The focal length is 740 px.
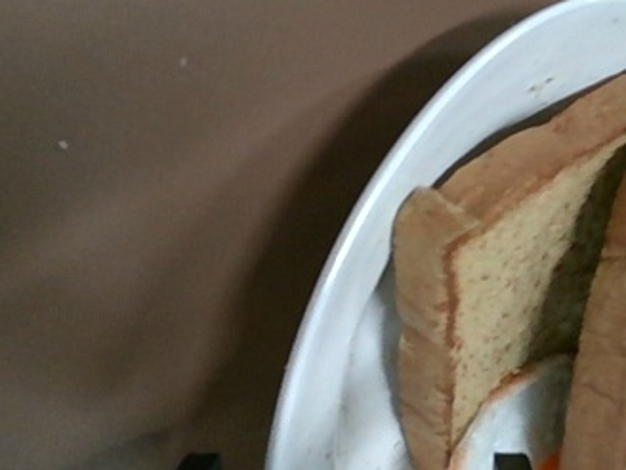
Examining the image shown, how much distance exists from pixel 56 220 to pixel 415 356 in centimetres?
9.3

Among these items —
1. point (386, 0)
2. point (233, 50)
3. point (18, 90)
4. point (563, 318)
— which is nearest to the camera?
point (18, 90)

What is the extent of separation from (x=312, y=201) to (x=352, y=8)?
0.153ft

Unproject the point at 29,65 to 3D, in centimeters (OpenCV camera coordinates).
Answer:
(-4.8, -2.9, 13.3)

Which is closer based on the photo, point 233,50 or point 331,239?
point 233,50

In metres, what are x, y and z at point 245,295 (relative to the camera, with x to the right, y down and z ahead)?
(-0.015, 0.014, 0.174)

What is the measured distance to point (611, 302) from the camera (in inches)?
7.13

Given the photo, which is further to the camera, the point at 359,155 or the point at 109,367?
the point at 359,155

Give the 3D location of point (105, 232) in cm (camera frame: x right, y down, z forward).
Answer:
(-4.0, -0.1, 14.9)

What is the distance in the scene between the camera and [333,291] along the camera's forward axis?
0.145 meters

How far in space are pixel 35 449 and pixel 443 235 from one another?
92 mm

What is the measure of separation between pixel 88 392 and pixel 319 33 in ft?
0.299

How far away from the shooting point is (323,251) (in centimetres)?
18.6

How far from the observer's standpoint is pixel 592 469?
0.192 m

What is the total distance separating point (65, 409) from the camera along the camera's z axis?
15.4cm

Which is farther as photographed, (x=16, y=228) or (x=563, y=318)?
(x=563, y=318)

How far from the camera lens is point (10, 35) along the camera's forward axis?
130mm

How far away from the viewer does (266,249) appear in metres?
0.174

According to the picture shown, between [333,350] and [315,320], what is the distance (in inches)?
0.66

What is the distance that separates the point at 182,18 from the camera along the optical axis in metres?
0.148

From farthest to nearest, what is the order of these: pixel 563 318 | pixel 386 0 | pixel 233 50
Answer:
pixel 563 318 → pixel 386 0 → pixel 233 50

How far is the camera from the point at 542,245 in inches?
7.38

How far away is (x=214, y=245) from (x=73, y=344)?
1.37 inches
